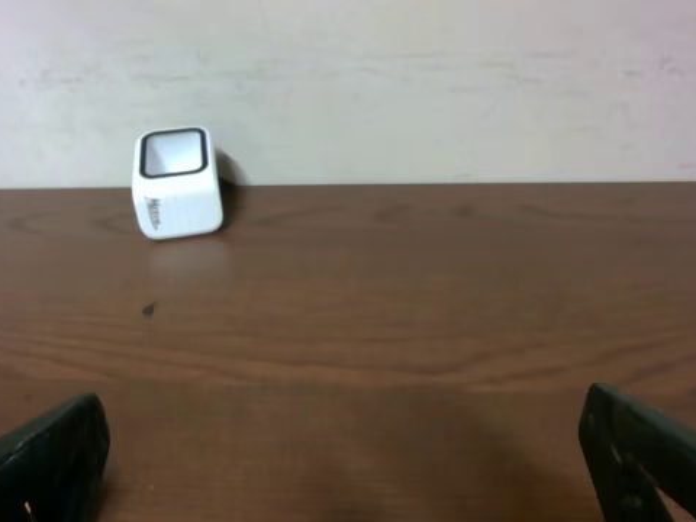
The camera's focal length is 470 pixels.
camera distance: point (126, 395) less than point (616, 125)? Yes.
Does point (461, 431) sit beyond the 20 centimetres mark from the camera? Yes.
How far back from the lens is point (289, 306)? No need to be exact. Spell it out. Thirty-nine centimetres.
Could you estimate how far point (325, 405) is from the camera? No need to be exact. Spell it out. Thirty centimetres.
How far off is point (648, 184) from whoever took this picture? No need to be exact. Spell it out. Fifty-seven centimetres.
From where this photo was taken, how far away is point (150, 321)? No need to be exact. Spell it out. Thirty-eight centimetres.
